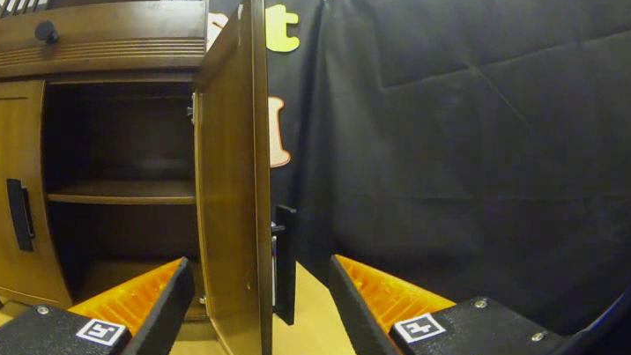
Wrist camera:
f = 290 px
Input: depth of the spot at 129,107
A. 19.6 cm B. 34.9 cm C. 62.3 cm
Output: C. 62.3 cm
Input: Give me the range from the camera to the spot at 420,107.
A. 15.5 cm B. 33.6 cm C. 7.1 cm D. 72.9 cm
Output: D. 72.9 cm
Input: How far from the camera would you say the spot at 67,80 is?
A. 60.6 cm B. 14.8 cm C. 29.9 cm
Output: C. 29.9 cm
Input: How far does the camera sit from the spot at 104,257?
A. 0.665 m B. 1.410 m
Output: A. 0.665 m
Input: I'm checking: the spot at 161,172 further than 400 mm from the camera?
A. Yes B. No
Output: A. Yes
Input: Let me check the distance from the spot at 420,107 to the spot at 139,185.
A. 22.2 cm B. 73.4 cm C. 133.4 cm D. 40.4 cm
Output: B. 73.4 cm
